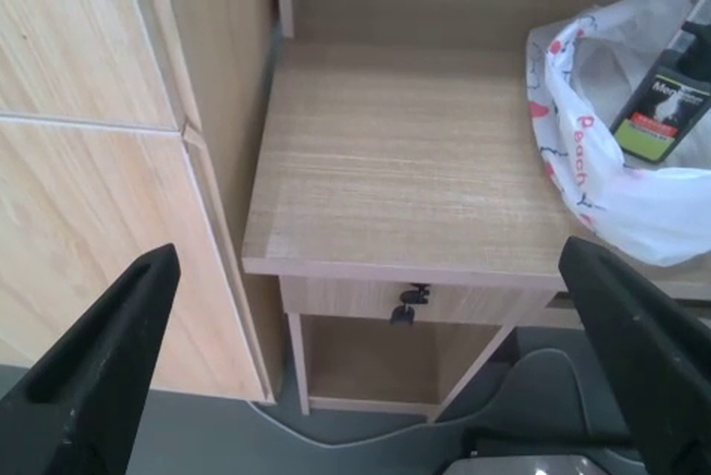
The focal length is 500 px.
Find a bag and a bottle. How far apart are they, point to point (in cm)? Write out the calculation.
Bag: at (662, 212), depth ≈ 40.6 cm
Bottle: at (678, 90), depth ≈ 45.5 cm
Difference in the image plane ≈ 12.9 cm
Depth difference = 45.5 - 40.6 = 4.9 cm
Straight-line distance = √(difference in the image plane² + depth difference²) = √(12.9² + 4.9²) = 13.8 cm
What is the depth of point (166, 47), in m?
0.332
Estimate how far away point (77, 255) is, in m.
0.563
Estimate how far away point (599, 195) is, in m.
0.422
